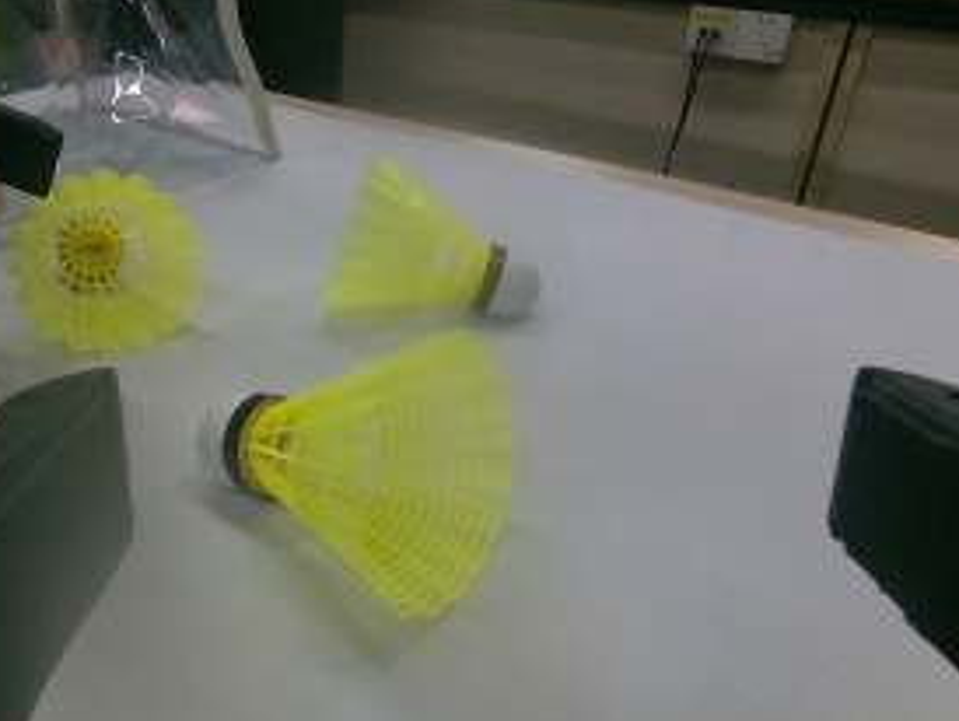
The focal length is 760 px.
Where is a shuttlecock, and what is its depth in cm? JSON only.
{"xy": [411, 456], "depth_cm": 19.8}
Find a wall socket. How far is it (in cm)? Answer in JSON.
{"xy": [750, 29], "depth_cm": 134.2}
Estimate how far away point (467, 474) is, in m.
0.199
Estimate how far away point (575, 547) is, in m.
0.197
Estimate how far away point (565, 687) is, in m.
0.162
